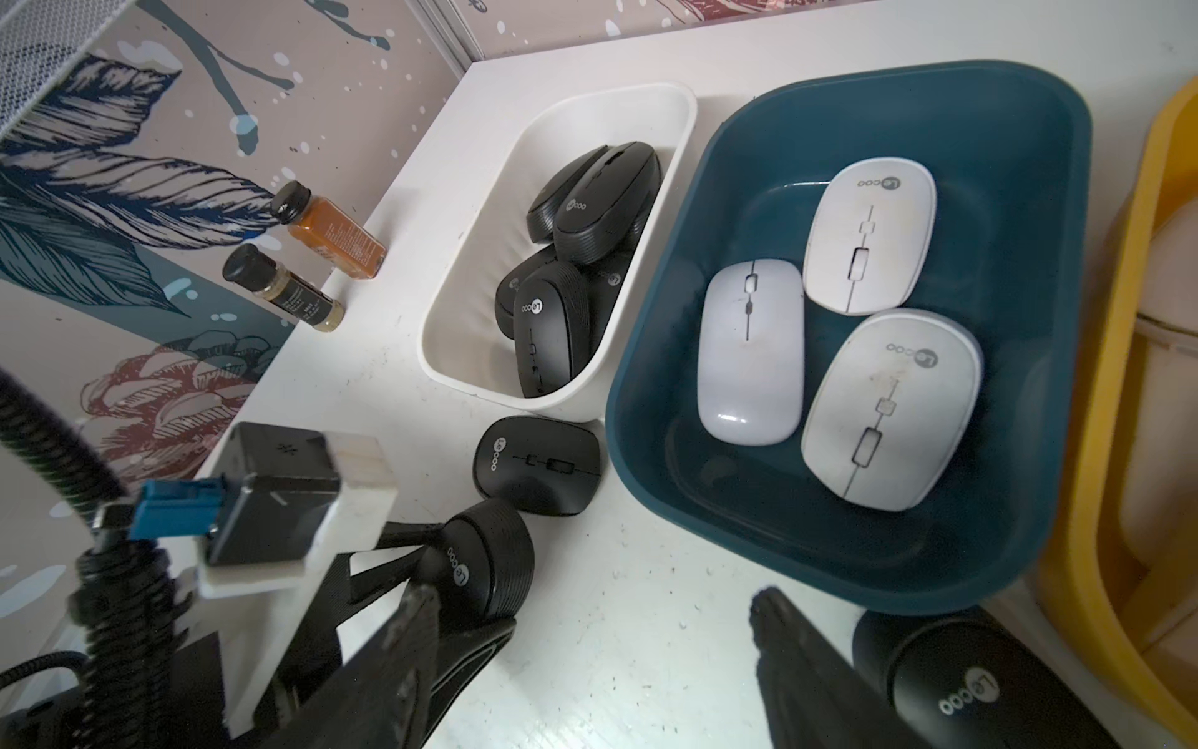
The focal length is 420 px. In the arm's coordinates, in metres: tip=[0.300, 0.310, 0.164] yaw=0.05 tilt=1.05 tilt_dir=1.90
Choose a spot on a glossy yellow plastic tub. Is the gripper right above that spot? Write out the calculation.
Glossy yellow plastic tub: at (1092, 573)
Spot straight below the gripper: (724, 622)
Offset right in the image: about 0.120 m
Offset up in the image: about 0.010 m
Image right, in the arm's axes = (cos(yaw), sin(yaw)) = (cos(0.05), sin(0.05)) = (0.999, 0.050)
Image up, in the arm's axes = (-sin(yaw), cos(yaw)) = (-0.050, 0.999)
Move = offset right * image right + offset up * image up = 0.120 * (0.999, 0.050) + 0.010 * (-0.050, 0.999) = (0.119, 0.016) m
New position = tip + move = (0.300, 0.310) + (0.119, 0.016) = (0.419, 0.326) m
Length of the move = sqrt(0.119^2 + 0.016^2) = 0.120 m
Lined up (within 0.02 m)? 0.120 >= 0.02, so no
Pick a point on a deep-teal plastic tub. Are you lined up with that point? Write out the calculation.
Deep-teal plastic tub: at (992, 123)
Spot straight below the gripper: (724, 622)
Offset right in the image: about 0.168 m
Offset up in the image: about 0.197 m
Image right, in the arm's axes = (cos(yaw), sin(yaw)) = (cos(0.05), sin(0.05)) = (0.999, 0.050)
Image up, in the arm's axes = (-sin(yaw), cos(yaw)) = (-0.050, 0.999)
Move = offset right * image right + offset up * image up = 0.168 * (0.999, 0.050) + 0.197 * (-0.050, 0.999) = (0.158, 0.205) m
New position = tip + move = (0.300, 0.310) + (0.158, 0.205) = (0.458, 0.515) m
Length of the move = sqrt(0.158^2 + 0.205^2) = 0.259 m
Lined up (within 0.02 m)? 0.259 >= 0.02, so no
